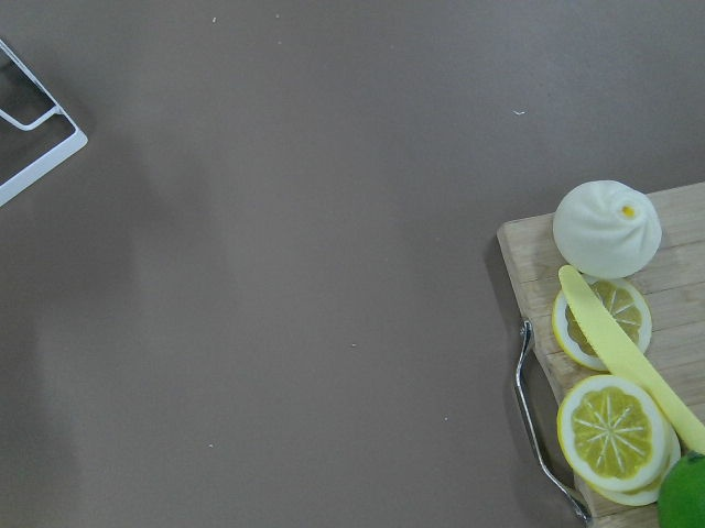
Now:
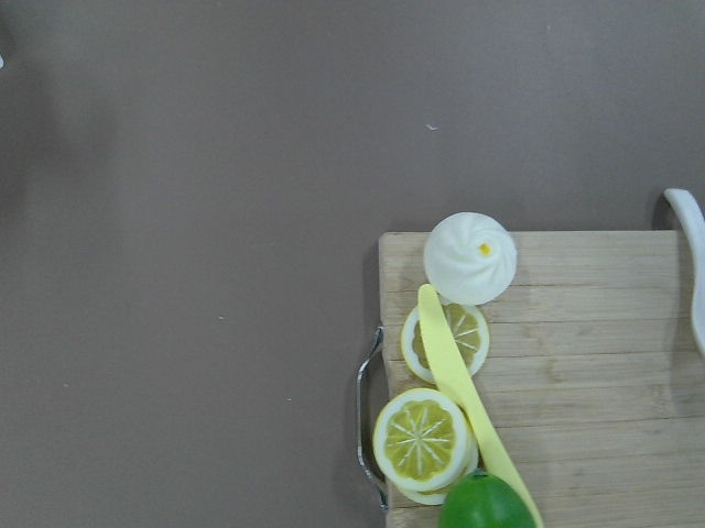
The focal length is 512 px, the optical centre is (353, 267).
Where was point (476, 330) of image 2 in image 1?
[632, 304]
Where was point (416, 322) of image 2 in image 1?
[566, 308]
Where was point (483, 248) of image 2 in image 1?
[625, 210]
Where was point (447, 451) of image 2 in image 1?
[645, 440]
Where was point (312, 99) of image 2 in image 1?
[393, 110]
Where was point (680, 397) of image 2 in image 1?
out of view
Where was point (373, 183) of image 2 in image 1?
[476, 178]
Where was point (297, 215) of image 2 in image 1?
[407, 225]
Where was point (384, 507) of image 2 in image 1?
[587, 519]
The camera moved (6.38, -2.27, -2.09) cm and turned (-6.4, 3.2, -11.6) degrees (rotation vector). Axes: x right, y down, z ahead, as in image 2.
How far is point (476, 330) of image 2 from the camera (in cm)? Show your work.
Match in image 1: (632, 304)
Lens distortion: small
Without the rotation = (632, 304) rotated by (6.4, -3.2, 11.6) degrees = (587, 297)
Disparity in x = 587 − 476 = 111 px
Pixels from centre = 587 − 353 = 234 px
Depth = (focal length × move right − pixels from centre × move ahead) ÷ disparity = (512 × 6.38 − 234 × (-2.09)) ÷ 111 = (3266.56 − (-489.06)) ÷ 111 = 3755.62 ÷ 111 = 33.8 cm
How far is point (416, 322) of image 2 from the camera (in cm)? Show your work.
Match in image 1: (566, 308)
Lens distortion: small
Without the rotation = (566, 308) rotated by (6.4, -3.2, 11.6) degrees = (526, 289)
Disparity in x = 526 − 416 = 110 px
Pixels from centre = 526 − 353 = 173 px
Depth = (focal length × move right − pixels from centre × move ahead) ÷ disparity = (512 × 6.38 − 173 × (-2.09)) ÷ 110 = (3266.56 − (-361.57)) ÷ 110 = 3628.13 ÷ 110 = 33.0 cm
